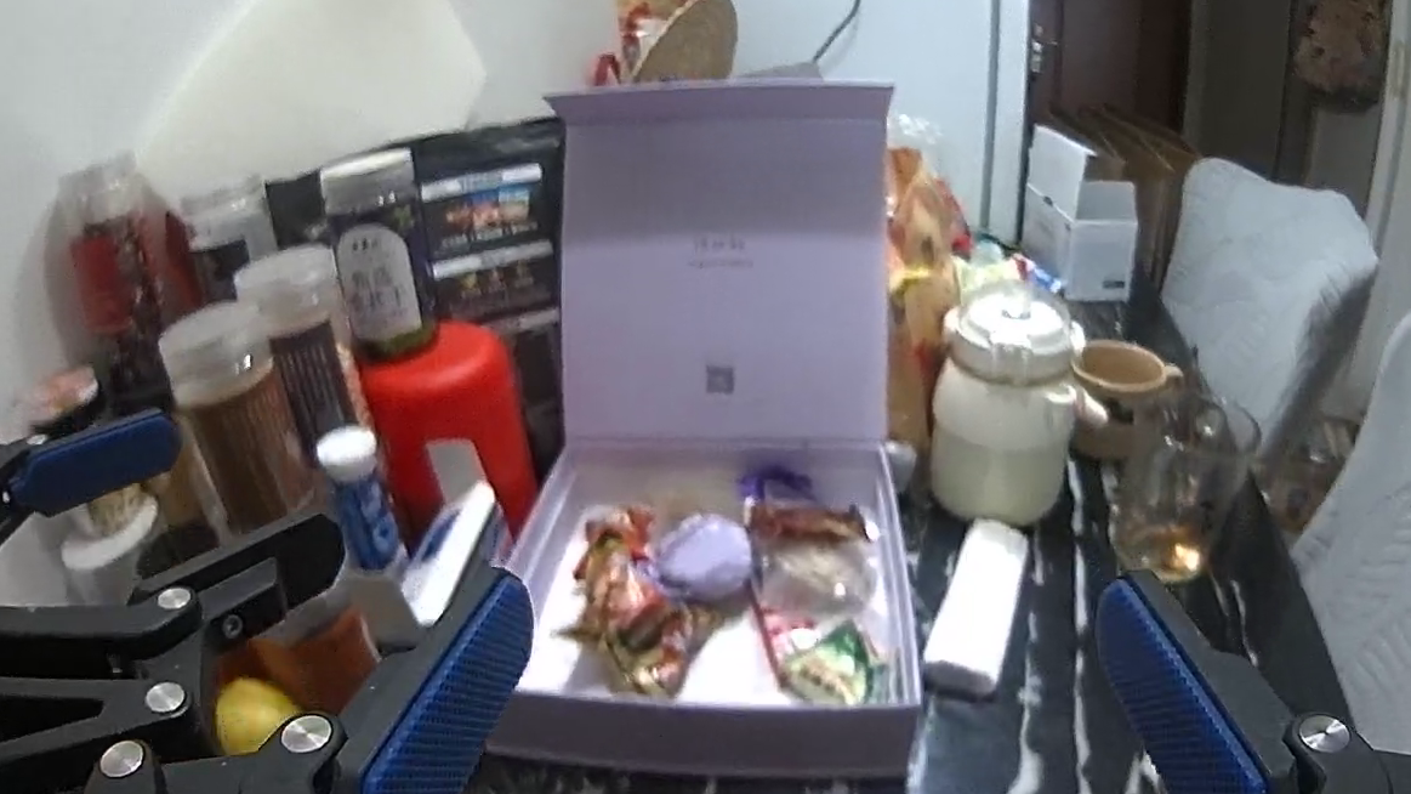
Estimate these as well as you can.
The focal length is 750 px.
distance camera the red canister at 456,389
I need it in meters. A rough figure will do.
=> approx. 0.39 m
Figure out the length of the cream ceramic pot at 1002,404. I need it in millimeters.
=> approx. 155 mm
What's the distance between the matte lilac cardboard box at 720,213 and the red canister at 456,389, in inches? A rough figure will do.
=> approx. 8 in
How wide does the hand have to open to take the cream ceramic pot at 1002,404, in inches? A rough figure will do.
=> approx. 4 in
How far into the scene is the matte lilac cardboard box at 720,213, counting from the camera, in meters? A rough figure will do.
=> approx. 0.49 m
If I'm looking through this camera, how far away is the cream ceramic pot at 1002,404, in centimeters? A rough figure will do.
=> approx. 46 cm
